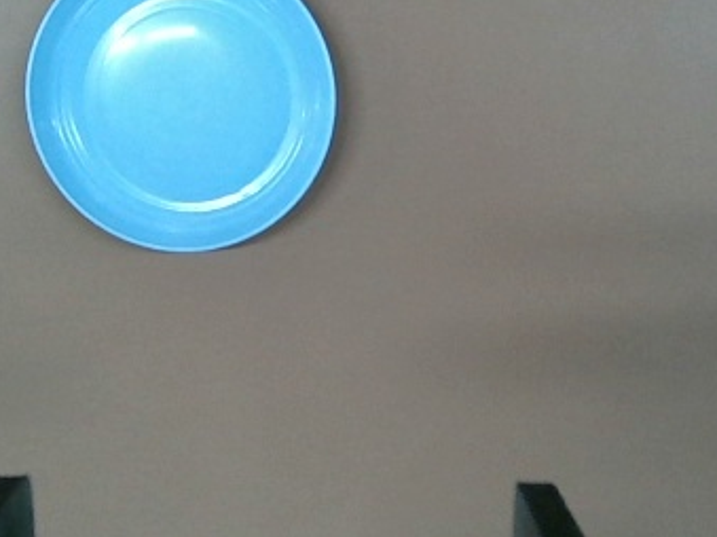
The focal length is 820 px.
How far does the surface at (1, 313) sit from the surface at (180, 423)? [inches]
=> 5.9
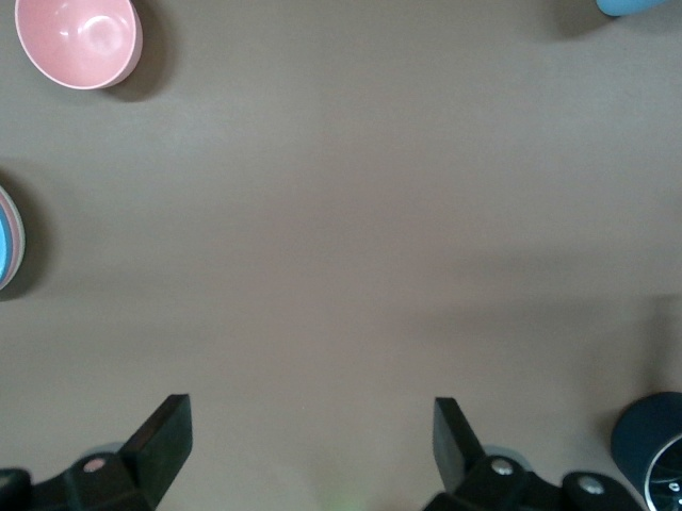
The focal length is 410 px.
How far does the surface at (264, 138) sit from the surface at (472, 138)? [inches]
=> 10.5
